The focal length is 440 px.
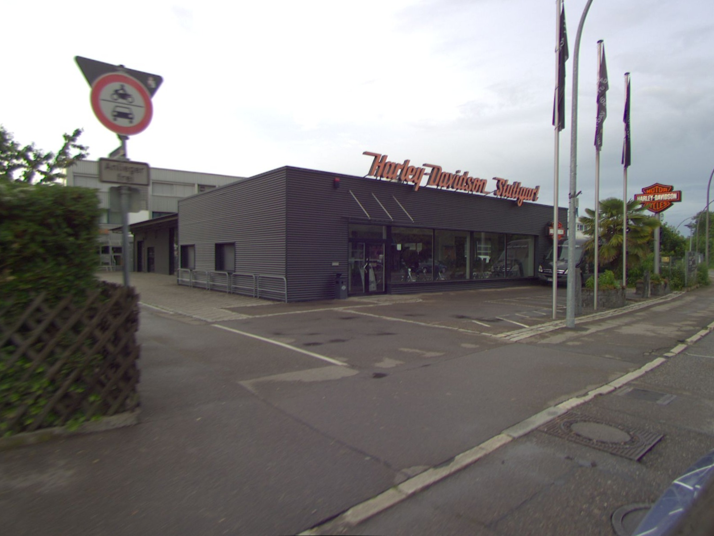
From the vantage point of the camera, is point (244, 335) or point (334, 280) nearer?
point (244, 335)

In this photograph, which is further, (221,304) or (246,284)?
(246,284)

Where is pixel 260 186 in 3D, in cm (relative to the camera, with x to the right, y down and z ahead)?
(-350, -283, 1577)

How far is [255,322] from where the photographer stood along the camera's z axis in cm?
1013

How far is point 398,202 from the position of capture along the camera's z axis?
17.7m

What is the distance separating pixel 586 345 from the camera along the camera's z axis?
809 centimetres

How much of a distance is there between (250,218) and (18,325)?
13.5 metres

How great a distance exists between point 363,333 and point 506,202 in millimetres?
16385

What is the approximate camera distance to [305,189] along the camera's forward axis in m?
14.8

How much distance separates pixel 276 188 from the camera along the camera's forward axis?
1490 cm

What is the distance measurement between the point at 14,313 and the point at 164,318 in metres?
8.02

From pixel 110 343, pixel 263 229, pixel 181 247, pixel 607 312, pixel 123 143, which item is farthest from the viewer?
pixel 181 247

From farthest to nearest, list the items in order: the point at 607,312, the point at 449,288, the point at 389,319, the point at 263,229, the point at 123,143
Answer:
the point at 449,288
the point at 263,229
the point at 607,312
the point at 389,319
the point at 123,143

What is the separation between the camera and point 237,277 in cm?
1744

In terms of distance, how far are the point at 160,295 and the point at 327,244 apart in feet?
22.9

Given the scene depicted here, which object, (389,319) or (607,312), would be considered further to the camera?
(607,312)

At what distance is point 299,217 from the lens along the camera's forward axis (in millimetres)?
14704

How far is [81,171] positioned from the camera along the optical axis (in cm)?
4304

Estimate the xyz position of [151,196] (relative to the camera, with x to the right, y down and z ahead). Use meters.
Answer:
(-22.43, -7.51, 47.09)

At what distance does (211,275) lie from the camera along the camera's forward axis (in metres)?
19.4

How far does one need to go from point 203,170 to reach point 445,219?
38.6 metres

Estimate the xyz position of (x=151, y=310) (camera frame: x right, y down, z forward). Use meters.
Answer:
(-6.00, 1.19, 12.63)

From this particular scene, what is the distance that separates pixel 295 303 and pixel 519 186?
14.5 m
